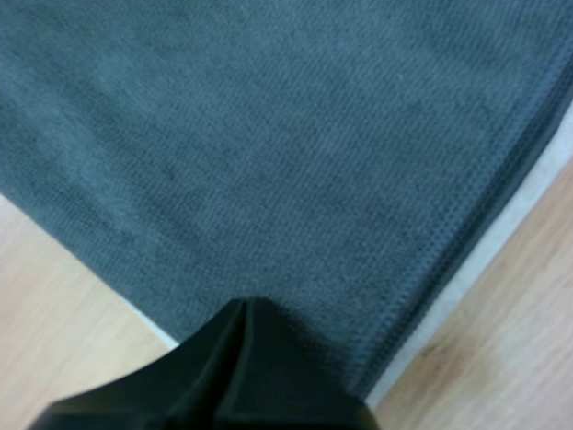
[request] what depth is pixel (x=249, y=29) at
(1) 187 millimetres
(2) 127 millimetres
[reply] 2
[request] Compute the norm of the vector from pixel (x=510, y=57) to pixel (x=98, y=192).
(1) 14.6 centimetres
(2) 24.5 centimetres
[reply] 1
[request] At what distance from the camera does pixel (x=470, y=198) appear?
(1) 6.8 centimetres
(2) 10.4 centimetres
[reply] 2
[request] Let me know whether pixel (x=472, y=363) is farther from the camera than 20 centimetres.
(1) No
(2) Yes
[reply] 1
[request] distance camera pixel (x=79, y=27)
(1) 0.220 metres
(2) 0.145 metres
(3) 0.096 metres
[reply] 2
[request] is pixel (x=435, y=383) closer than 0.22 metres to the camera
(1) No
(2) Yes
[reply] 2
